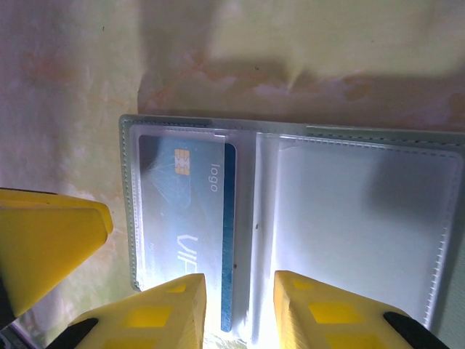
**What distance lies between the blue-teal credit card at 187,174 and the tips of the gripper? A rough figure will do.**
5 centimetres

